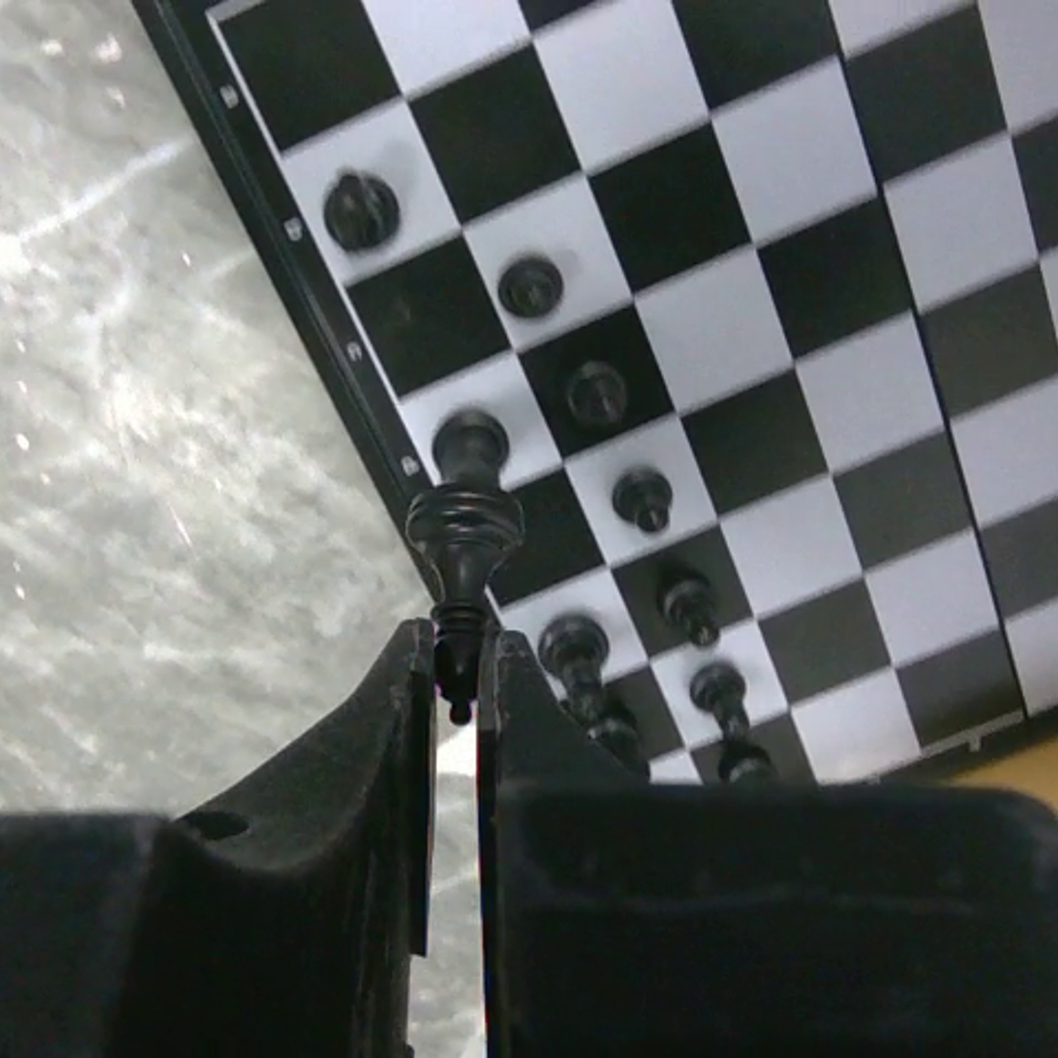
### Determine the distance from the board at column 862, row 199 to the black pawn at column 362, row 203. Roughly is fine. Answer in a sentence.
The board at column 862, row 199 and the black pawn at column 362, row 203 are 12 centimeters apart.

